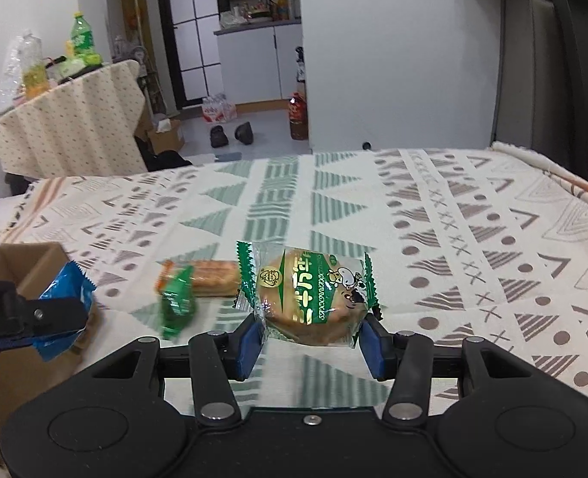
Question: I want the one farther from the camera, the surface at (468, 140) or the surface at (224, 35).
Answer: surface at (224, 35)

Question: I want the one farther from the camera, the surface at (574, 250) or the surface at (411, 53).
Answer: surface at (411, 53)

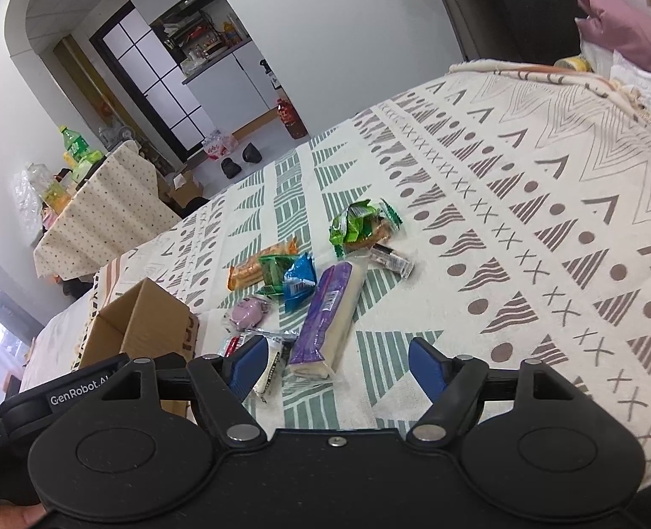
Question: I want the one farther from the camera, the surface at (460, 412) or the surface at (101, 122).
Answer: surface at (101, 122)

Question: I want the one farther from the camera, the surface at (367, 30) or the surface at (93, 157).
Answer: surface at (367, 30)

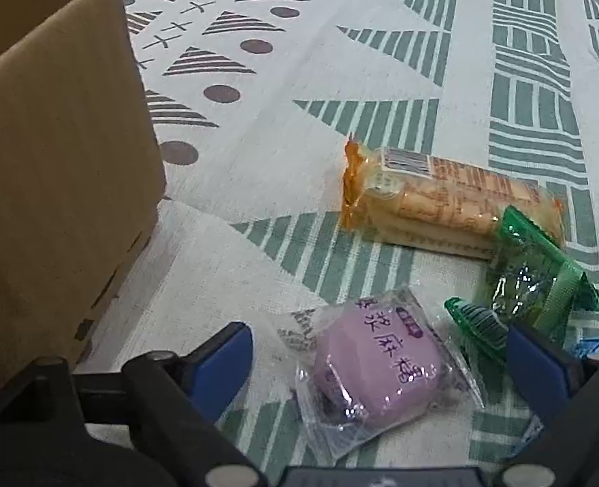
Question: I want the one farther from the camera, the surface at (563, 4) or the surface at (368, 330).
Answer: surface at (563, 4)

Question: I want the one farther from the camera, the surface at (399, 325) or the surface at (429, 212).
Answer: surface at (429, 212)

